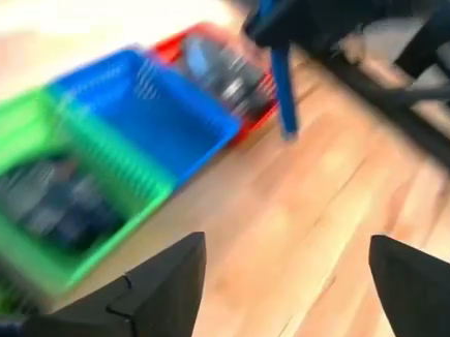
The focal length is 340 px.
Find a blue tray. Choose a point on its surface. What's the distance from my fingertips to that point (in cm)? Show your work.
Where the fingertips would meet: at (289, 247), depth ≈ 11.0 cm
Blue tray: at (171, 120), depth ≈ 38.4 cm
Forward = object depth - fingertip depth = 38.4 - 11.0 = 27.4 cm
Right of the fingertips ≈ -11.0 cm
Down from the fingertips ≈ -9.8 cm
Total distance = √(forward² + right² + down²) = √(27.4² + (-11.0)² + (-9.8)²) = 31.1 cm
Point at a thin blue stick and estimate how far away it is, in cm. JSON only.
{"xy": [279, 52], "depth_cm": 18.1}
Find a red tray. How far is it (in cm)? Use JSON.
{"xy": [169, 47], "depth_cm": 40.1}
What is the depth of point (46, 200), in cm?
27.4
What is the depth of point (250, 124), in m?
0.411
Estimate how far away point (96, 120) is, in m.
0.360
